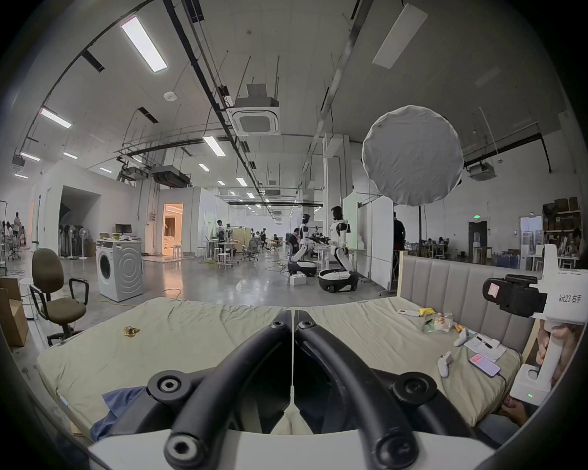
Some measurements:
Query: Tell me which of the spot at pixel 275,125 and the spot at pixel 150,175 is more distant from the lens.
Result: The spot at pixel 150,175
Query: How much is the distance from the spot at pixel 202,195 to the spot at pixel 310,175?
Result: About 15.9 feet
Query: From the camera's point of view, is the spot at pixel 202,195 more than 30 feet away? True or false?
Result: False
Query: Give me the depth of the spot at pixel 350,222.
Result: About 14.4 feet
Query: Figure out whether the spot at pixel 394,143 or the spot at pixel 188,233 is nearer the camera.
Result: The spot at pixel 394,143
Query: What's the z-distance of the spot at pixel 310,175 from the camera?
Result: About 25.6 feet
